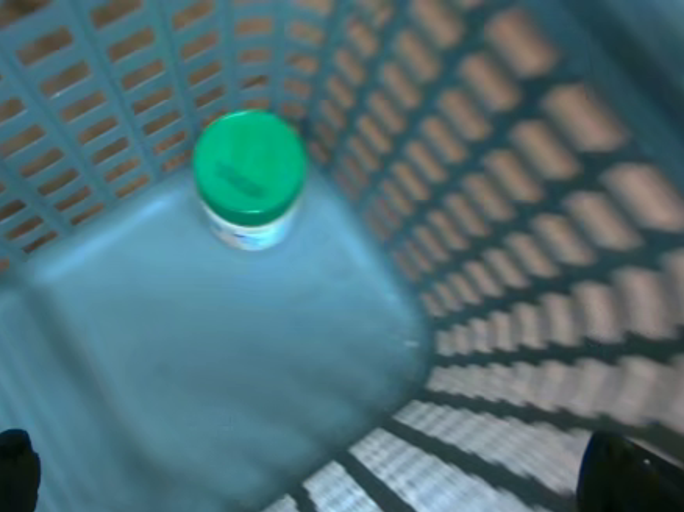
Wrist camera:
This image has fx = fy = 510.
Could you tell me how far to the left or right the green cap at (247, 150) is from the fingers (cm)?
Left 2.3 centimeters
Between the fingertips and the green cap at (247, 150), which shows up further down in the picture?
The fingertips
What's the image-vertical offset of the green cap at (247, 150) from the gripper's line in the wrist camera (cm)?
Up 1.0 centimeters
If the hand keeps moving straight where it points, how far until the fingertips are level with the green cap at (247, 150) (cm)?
Around 23.3 centimeters
